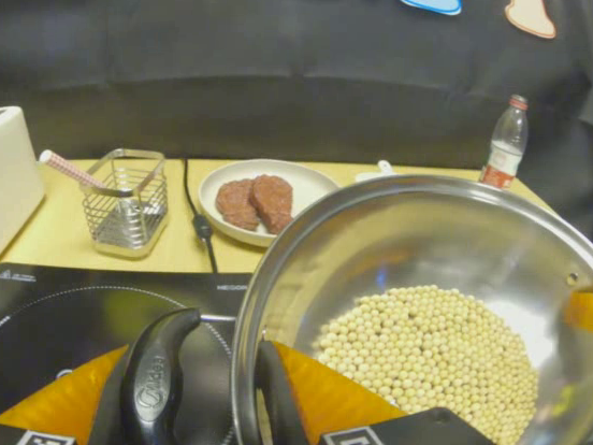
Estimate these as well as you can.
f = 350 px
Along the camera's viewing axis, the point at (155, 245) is 42.2 centimeters out.
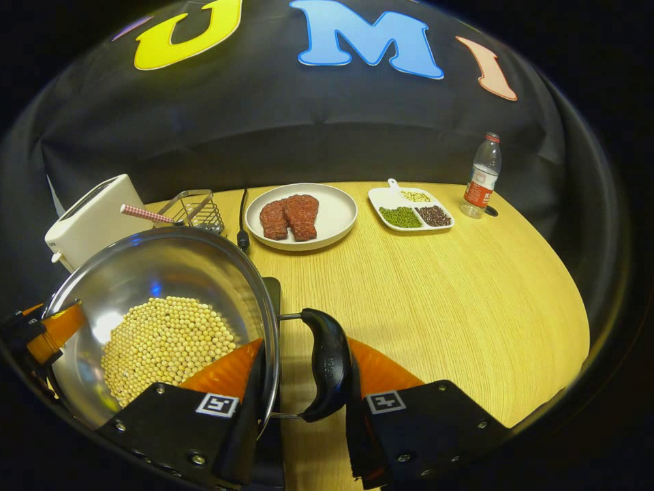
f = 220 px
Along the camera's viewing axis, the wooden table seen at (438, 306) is 26.0 centimeters out.
